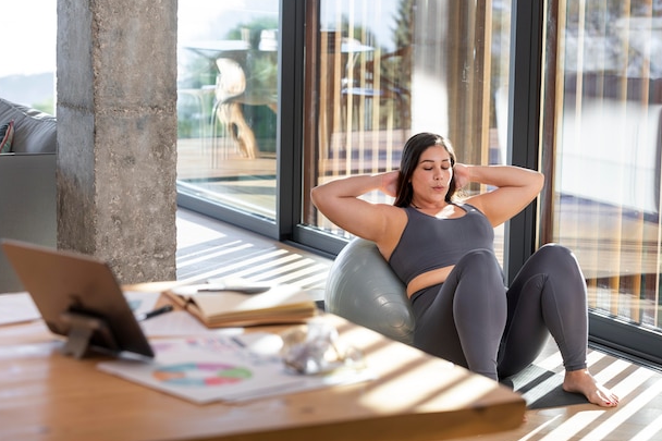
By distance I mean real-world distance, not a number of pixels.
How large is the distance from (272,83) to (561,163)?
105 inches

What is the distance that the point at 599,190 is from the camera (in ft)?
14.7

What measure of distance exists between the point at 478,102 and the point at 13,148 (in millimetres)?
2182

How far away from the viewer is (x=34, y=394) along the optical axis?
1469mm

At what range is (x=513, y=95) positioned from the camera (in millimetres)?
4751

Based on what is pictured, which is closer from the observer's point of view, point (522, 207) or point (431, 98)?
point (522, 207)

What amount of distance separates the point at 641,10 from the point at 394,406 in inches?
123

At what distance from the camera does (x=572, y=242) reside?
15.2 ft

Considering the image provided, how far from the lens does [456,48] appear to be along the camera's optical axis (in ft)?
17.1

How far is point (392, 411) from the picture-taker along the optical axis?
4.75 feet

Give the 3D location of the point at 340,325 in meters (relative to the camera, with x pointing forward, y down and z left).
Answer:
(1.92, 0.19, -0.02)

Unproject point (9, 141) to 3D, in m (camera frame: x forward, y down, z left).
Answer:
(4.59, -0.35, 1.40)

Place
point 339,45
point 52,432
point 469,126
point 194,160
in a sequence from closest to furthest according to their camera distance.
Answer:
1. point 52,432
2. point 469,126
3. point 339,45
4. point 194,160

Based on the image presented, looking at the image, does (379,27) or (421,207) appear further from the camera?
(379,27)

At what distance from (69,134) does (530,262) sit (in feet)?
5.97

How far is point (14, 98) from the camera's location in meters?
9.50

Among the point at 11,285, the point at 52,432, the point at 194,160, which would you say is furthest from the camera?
the point at 194,160

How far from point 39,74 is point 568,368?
7116 millimetres

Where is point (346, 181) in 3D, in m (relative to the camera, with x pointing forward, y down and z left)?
(3.71, -0.14, -0.06)

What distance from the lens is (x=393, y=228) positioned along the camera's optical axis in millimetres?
3637

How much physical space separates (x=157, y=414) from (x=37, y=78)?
28.2 feet

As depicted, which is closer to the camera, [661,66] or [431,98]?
[661,66]

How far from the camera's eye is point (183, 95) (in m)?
8.08
